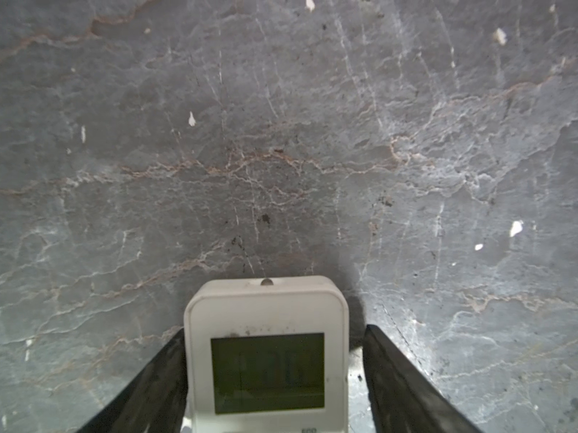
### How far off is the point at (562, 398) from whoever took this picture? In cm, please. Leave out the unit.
11.4

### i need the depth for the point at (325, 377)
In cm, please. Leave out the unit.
8.8

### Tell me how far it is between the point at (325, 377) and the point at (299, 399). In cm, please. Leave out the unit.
1.2

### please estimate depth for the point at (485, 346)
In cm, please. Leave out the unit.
10.8

